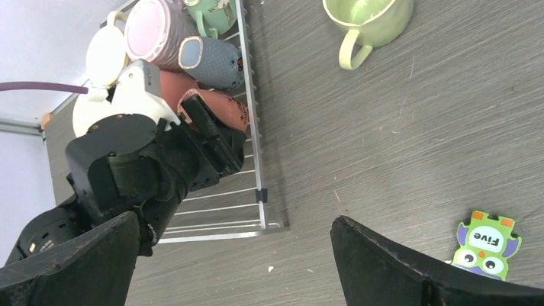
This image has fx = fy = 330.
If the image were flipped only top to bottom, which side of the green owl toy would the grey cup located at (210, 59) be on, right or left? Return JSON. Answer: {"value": "left"}
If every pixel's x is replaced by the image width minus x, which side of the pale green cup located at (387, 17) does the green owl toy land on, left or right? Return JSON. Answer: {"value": "left"}
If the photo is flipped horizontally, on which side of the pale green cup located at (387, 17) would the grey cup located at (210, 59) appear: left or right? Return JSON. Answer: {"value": "right"}
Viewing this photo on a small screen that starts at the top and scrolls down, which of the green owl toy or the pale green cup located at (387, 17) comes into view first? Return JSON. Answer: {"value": "the pale green cup"}
